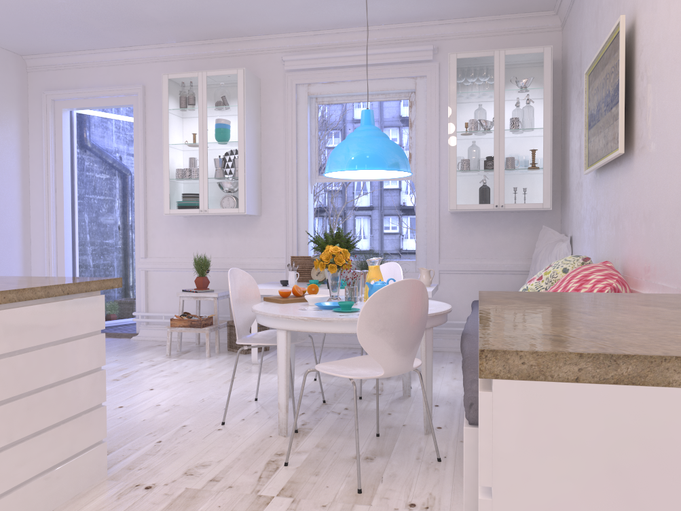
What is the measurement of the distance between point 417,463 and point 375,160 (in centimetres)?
171

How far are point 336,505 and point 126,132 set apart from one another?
231 inches

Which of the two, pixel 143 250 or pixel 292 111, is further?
pixel 143 250

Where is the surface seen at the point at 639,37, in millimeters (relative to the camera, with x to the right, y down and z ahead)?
(1331, -968, 2678)

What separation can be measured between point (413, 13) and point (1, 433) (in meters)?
4.47

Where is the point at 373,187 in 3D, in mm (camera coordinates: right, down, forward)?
(484, -1013, 8938)

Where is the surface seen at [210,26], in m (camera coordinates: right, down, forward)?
(-1.18, -2.07, 5.43)

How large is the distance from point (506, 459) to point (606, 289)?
1.87 metres

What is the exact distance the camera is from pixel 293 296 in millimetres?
3681

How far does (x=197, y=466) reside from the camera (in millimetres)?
2682

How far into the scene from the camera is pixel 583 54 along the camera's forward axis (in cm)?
412

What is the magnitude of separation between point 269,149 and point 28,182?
270 cm

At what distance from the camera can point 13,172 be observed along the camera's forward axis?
20.2ft

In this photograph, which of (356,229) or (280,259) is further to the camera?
(356,229)

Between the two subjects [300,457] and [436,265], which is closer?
[300,457]

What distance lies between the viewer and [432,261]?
5.45 m

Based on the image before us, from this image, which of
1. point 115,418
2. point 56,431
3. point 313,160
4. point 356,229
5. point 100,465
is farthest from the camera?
point 356,229

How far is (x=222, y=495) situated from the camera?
2.38 m

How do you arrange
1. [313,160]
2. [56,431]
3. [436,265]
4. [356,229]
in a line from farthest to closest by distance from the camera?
[356,229] → [313,160] → [436,265] → [56,431]

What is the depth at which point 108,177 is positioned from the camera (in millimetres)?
6862

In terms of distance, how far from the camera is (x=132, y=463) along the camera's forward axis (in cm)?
273

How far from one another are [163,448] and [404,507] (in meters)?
1.28

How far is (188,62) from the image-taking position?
5937mm
